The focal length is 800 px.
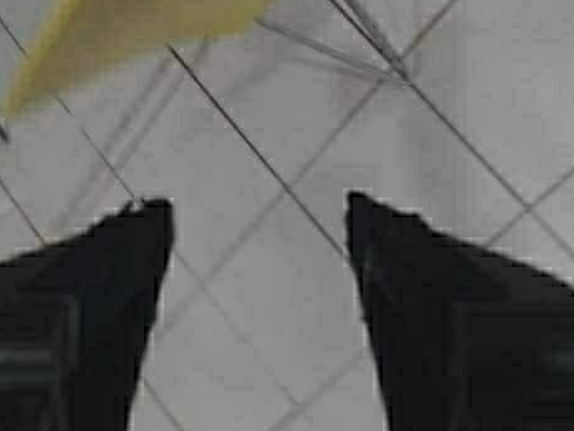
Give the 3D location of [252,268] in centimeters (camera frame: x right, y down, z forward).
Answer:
(-6.0, 9.3, 141.3)

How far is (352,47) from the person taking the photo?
47.21 inches

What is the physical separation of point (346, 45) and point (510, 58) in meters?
0.247

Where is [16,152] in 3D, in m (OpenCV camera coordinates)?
(-0.549, -0.129, 1.631)

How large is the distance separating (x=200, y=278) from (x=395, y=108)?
19.83 inches

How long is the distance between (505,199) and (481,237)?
0.072 meters

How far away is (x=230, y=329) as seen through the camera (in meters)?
1.473

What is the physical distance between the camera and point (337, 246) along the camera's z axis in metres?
1.320

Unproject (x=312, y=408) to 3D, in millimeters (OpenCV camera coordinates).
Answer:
(44, 335, 1419)

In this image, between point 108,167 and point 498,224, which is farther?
point 108,167

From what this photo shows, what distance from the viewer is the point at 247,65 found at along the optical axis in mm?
1300

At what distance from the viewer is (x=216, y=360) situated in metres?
1.507

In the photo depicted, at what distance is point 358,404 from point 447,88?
55.6cm

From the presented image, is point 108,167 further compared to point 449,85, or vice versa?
point 108,167

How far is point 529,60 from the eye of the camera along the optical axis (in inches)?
42.61

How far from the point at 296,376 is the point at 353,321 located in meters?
0.164

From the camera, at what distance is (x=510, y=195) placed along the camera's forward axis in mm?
1148

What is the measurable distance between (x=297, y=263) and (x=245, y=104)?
0.921 feet

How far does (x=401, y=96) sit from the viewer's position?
3.902 feet

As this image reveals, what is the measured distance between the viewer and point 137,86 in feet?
4.673
